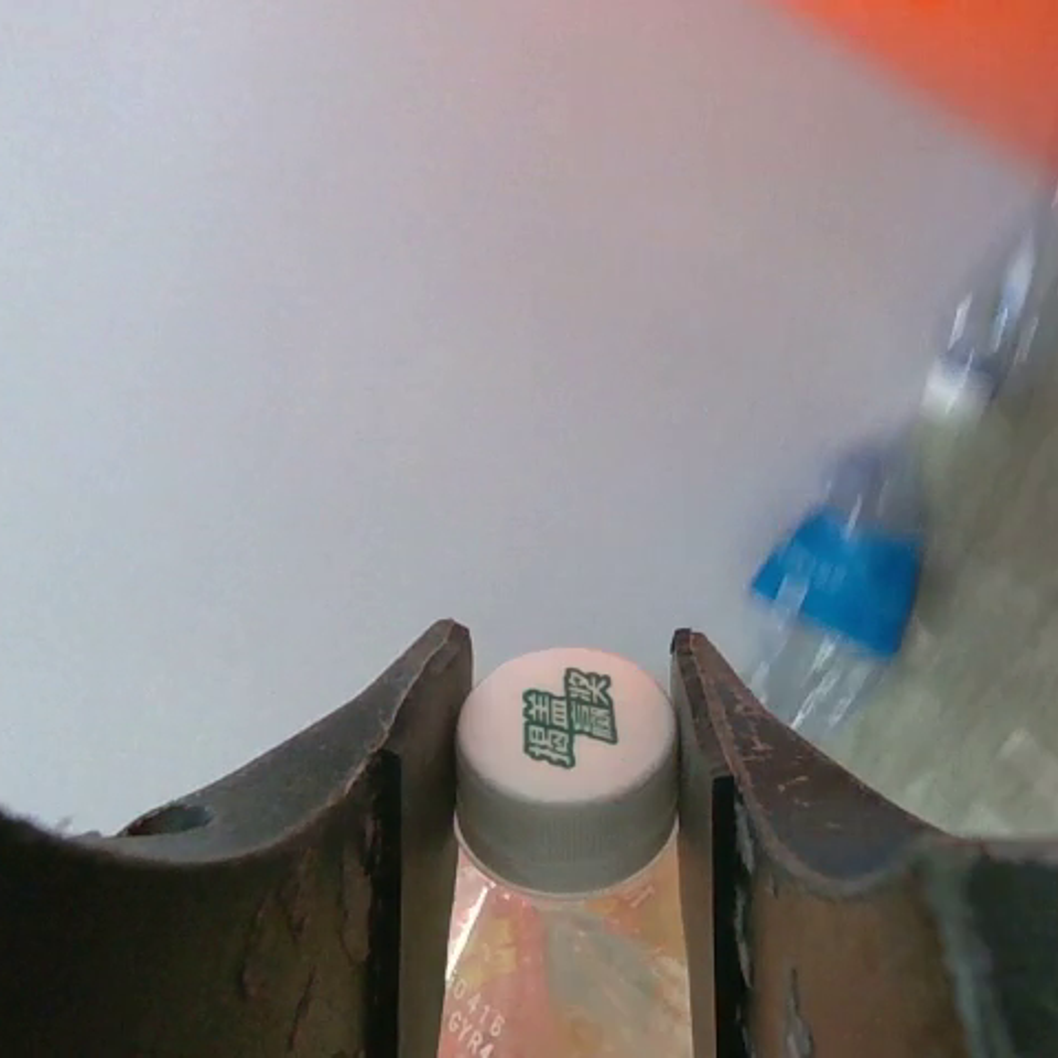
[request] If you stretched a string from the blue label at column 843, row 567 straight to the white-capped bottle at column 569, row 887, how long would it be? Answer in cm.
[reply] 39.0 cm.
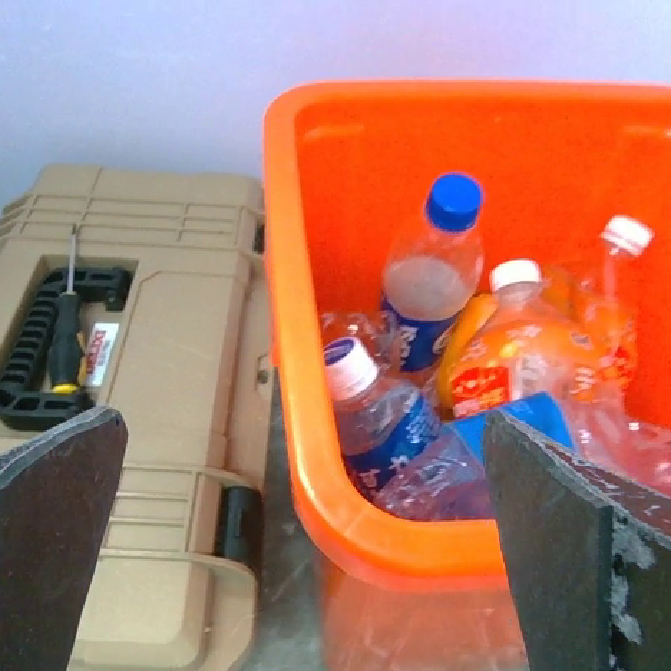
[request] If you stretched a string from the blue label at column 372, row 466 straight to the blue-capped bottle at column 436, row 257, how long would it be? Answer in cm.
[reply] 13.2 cm.
